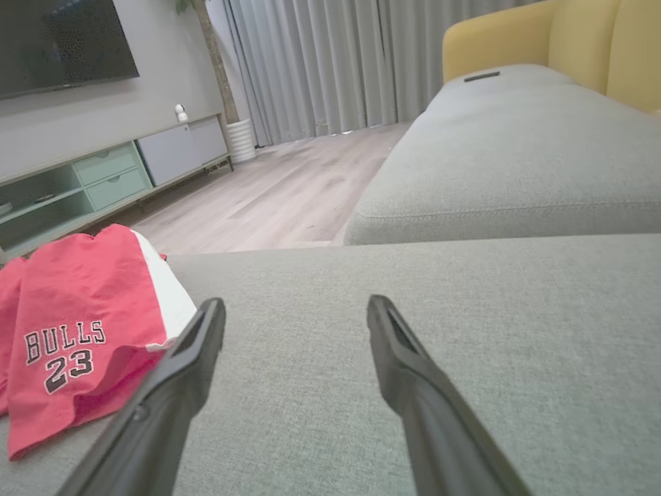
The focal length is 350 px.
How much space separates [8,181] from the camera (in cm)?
156.0

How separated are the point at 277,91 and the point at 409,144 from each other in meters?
3.367

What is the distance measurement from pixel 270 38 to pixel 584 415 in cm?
417.1

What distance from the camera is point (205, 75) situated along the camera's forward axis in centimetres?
335.7

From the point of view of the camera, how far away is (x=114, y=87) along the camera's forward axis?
246.9cm

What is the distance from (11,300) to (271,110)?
4022 millimetres

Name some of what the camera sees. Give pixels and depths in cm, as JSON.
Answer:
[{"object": "dark wall screen", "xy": [18, 41], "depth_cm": 179.5}, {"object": "low cabinet", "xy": [82, 190], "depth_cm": 187.9}, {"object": "yellow backrest", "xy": [618, 43], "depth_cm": 116.8}, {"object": "shorts", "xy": [69, 300], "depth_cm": 27.9}]

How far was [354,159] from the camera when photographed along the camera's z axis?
8.408 feet

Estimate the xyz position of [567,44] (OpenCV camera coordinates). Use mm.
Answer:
(1066, -916, 1749)

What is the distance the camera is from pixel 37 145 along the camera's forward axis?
1.963m

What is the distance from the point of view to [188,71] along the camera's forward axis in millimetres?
3161

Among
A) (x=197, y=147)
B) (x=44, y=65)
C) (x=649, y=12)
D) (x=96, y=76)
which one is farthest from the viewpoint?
(x=197, y=147)

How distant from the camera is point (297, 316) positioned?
0.278m

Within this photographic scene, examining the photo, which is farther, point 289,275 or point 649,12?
point 649,12

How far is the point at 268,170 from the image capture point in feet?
9.306

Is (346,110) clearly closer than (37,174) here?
No

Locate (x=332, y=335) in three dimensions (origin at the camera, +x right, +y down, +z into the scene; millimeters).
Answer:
(1, 62, 247)

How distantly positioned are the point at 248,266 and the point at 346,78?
3.624m
